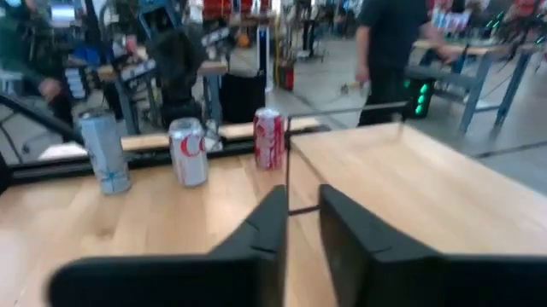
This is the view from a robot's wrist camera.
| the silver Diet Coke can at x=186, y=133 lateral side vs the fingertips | Left |
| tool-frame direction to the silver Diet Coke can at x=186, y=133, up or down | Down |
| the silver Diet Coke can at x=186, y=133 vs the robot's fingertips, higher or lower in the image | Higher |
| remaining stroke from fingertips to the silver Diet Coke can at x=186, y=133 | 14.9 inches |
